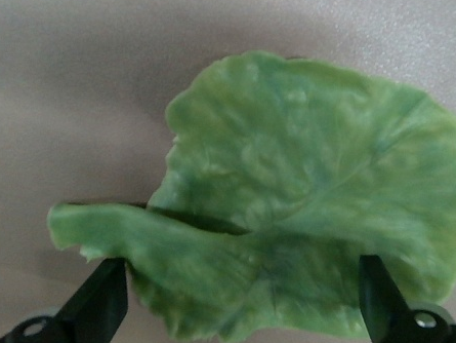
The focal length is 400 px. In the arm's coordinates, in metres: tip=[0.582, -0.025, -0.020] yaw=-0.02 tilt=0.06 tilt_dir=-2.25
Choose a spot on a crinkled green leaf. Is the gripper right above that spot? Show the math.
Crinkled green leaf: pixel (309, 164)
Spot straight below the gripper: (243, 262)
Error right in the image ≈ 0.025 m
Error up in the image ≈ 0.047 m
Image right, in the arm's axes = (cos(yaw), sin(yaw)) = (cos(-0.02), sin(-0.02)) = (1.000, -0.020)
Image up, in the arm's axes = (-sin(yaw), cos(yaw)) = (0.020, 1.000)
Move = error right × image right + error up × image up = 0.025 × (1.000, -0.020) + 0.047 × (0.020, 1.000) = (0.026, 0.046) m
Goal = tip + move = (0.582, -0.025) + (0.026, 0.046) = (0.608, 0.021) m
Distance to move = √(0.026² + 0.046²) = 0.053 m
Lined up (within 0.02 m)? 0.053 ≥ 0.02, so no
